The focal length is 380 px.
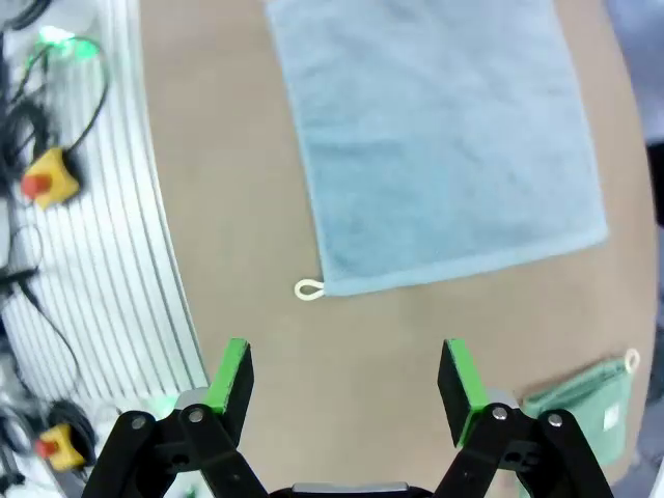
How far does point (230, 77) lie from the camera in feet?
1.168

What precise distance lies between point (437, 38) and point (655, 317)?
471 mm

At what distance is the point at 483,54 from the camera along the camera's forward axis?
0.346m

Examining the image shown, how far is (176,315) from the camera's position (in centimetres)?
53.9

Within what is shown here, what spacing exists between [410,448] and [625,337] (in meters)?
0.325

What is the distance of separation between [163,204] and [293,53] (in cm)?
21.2

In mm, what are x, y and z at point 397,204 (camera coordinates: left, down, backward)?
(-64, -54, -372)

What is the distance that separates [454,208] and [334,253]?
0.132 meters

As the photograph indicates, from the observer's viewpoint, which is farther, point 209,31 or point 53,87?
point 53,87

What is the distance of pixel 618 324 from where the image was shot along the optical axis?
0.388m

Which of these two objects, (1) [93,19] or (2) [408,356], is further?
(1) [93,19]

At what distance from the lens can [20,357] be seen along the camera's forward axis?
1.859 feet

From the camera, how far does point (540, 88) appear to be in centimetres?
34.9

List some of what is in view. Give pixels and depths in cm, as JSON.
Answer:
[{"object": "towel", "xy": [446, 145], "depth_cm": 36.2}]

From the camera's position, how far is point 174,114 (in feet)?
1.189

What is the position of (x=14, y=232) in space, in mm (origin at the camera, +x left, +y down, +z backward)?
(603, -48, -523)

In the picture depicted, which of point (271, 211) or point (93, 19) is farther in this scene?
point (93, 19)

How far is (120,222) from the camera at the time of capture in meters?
0.521
